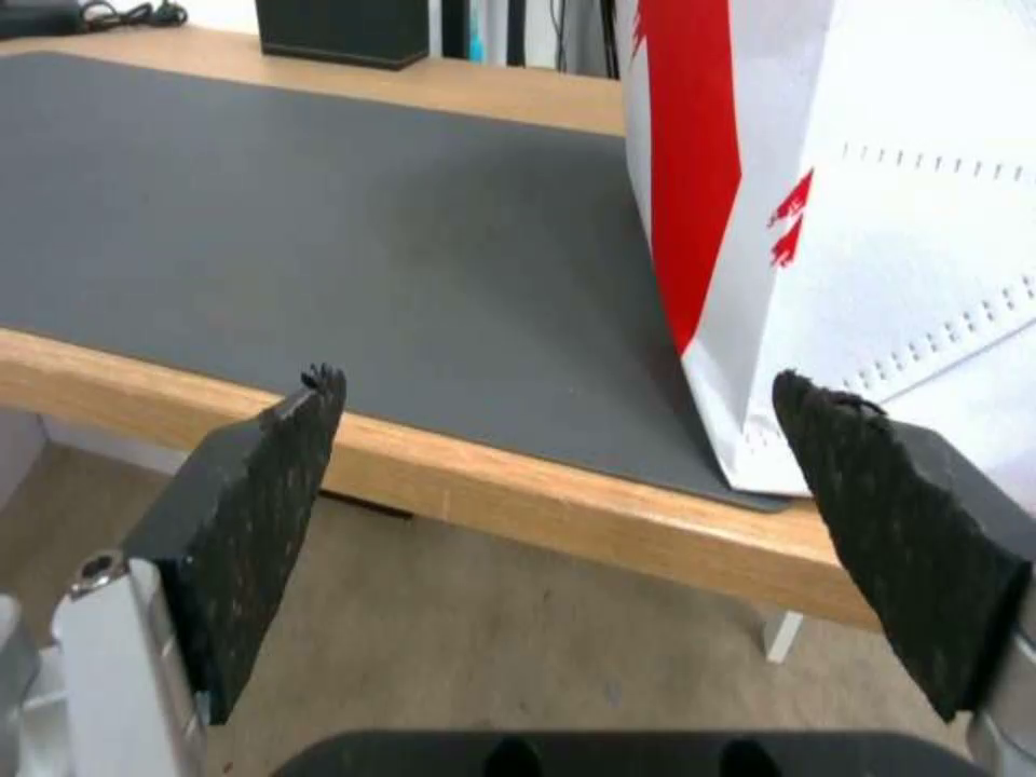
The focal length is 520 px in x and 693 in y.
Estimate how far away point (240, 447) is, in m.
0.094
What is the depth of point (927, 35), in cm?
15.6
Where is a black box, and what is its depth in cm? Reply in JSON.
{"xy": [376, 33], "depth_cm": 67.9}
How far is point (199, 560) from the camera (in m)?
0.076
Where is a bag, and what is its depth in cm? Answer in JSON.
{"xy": [832, 152], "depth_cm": 17.1}
